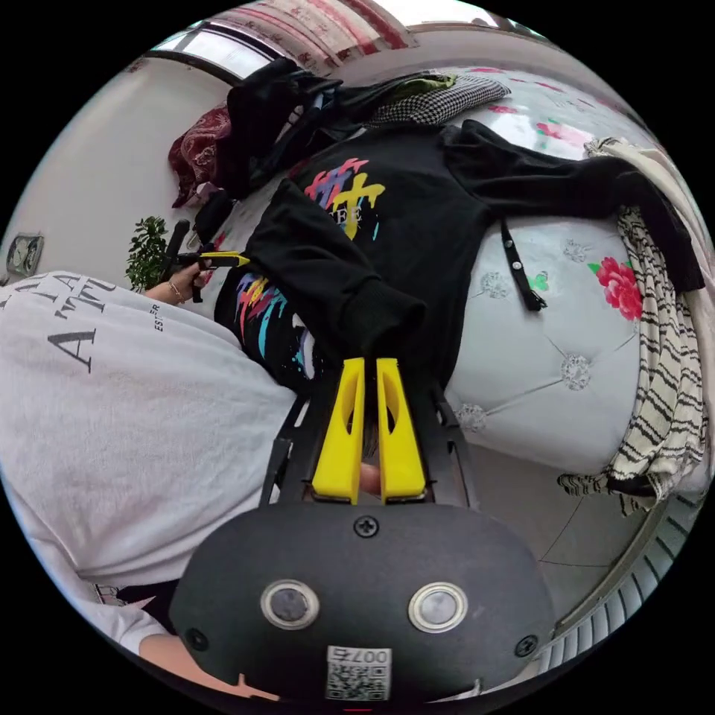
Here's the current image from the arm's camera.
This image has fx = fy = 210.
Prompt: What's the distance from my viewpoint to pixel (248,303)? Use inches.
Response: 20.2

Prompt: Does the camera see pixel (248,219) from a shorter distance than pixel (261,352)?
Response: nope

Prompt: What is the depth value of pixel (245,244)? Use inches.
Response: 28.0

